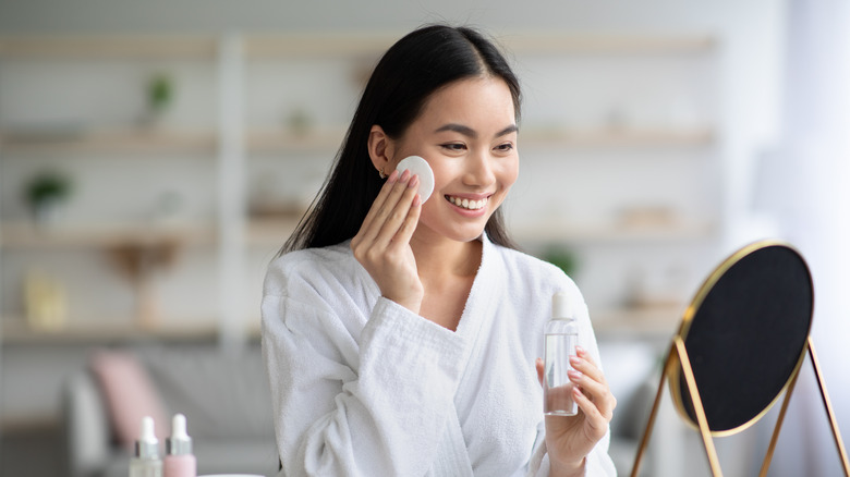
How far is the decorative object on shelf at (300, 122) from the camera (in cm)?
517.6
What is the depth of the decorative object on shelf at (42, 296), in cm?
514.8
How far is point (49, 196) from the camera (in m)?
5.176
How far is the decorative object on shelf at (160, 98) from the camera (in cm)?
518.8
